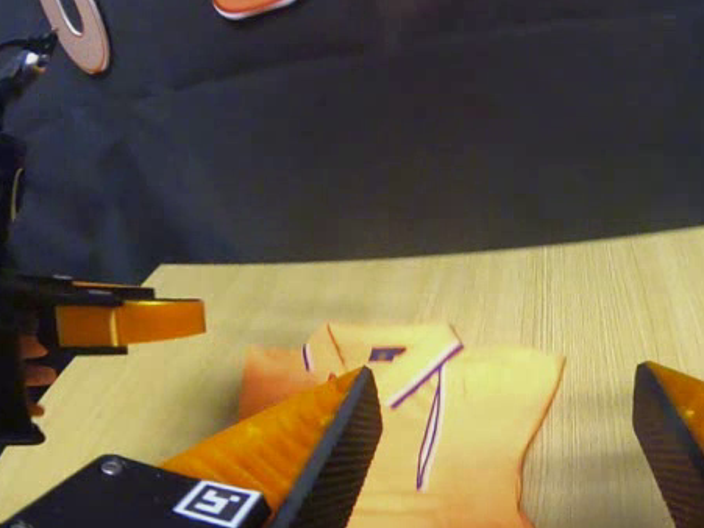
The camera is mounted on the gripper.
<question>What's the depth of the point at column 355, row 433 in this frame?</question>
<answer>roughly 13.8 centimeters</answer>
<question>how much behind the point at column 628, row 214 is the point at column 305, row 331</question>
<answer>roughly 9.8 centimeters</answer>
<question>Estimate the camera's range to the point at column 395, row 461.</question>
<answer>roughly 39.0 centimeters</answer>
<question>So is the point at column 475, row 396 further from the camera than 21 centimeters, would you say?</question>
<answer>yes</answer>
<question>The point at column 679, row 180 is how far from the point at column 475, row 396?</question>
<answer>roughly 33.0 centimeters</answer>
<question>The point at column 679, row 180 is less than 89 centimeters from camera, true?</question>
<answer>yes</answer>
